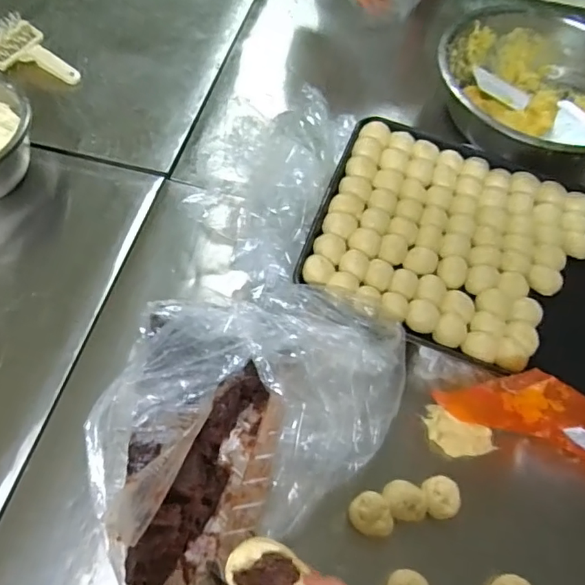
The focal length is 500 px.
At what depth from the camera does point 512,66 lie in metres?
1.108

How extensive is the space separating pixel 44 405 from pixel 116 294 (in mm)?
200

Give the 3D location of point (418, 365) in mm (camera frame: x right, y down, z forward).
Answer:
(183, 109, 733)

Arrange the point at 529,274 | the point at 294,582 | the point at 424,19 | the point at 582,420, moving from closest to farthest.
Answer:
the point at 294,582
the point at 582,420
the point at 529,274
the point at 424,19

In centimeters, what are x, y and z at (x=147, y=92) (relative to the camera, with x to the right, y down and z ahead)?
(-29.2, -39.4, 102.8)

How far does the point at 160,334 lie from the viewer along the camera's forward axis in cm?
62.4

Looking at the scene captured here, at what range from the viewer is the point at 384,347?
0.668 metres

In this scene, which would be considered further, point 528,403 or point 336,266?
point 336,266

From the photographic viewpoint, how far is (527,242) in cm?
82.9

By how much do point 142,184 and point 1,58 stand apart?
1.432ft

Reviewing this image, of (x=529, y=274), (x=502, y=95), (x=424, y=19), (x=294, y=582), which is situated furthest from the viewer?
(x=424, y=19)

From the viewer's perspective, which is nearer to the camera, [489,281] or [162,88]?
[489,281]

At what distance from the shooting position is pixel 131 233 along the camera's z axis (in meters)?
0.842

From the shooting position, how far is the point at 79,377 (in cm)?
68.9

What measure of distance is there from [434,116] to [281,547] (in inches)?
35.61

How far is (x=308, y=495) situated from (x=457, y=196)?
0.546 meters

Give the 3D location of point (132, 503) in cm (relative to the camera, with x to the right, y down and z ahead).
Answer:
(-18.1, 23.8, 52.9)

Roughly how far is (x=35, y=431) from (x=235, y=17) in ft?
3.208

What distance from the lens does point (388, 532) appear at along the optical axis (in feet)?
1.973

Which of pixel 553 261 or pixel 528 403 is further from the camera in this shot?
pixel 553 261

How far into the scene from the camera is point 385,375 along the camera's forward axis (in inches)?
26.31

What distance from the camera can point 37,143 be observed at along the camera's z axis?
2.955 ft

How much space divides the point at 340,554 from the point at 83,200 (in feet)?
2.363
